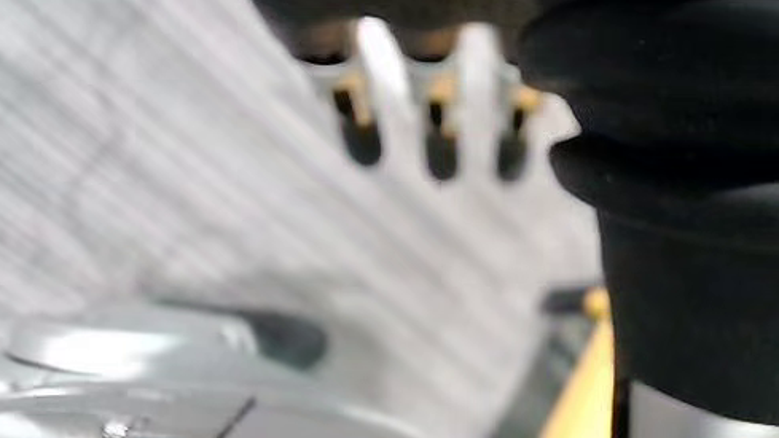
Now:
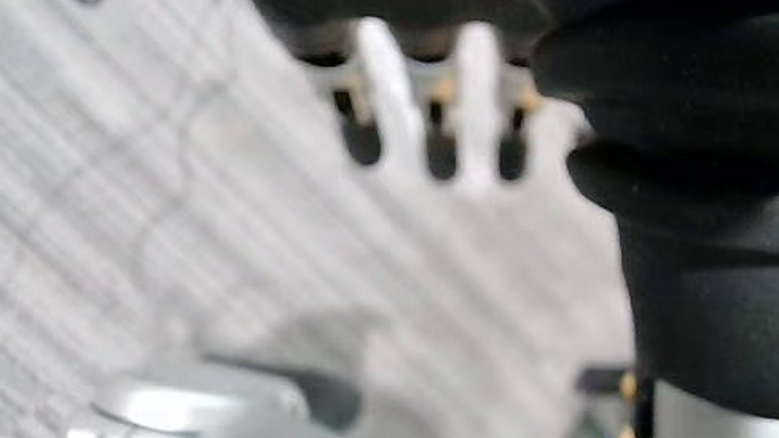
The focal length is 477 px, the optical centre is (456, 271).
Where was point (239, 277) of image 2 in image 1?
[180, 218]
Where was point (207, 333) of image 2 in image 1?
[152, 277]
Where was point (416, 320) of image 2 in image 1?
[375, 253]
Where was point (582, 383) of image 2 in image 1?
[547, 305]
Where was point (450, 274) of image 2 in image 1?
[406, 204]
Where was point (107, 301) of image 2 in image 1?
[36, 251]
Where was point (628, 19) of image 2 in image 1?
on the gripper
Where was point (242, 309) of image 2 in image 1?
[188, 252]
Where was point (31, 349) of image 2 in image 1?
out of view
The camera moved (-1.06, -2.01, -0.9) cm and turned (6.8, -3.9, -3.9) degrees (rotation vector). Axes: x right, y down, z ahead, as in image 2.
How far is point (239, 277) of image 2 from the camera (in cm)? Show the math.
Same point in image 1: (180, 218)
Lens distortion: small
Without the rotation = (180, 218) rotated by (-6.8, 3.9, 3.9) degrees = (226, 259)
Disparity in y = 259 - 277 = -18 px
Pixels from centre = 259 - 271 = -12 px
Depth = (focal length × move down - pixels from centre × move ahead) / disparity = (477 × (-2.01) - (-12) × (-0.9)) / (-18) = (-958.77 - 10.8) / (-18) = -969.57 / (-18) = 53.9 cm
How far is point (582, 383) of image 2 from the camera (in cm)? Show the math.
Same point in image 1: (547, 305)
Lens distortion: small
Without the rotation = (547, 305) rotated by (-6.8, 3.9, 3.9) degrees = (578, 371)
Disparity in y = 371 - 383 = -12 px
Pixels from centre = 371 - 271 = 100 px
Depth = (focal length × move down - pixels from centre × move ahead) / disparity = (477 × (-2.01) - 100 × (-0.9)) / (-12) = (-958.77 - (-90)) / (-12) = -868.77 / (-12) = 72.4 cm
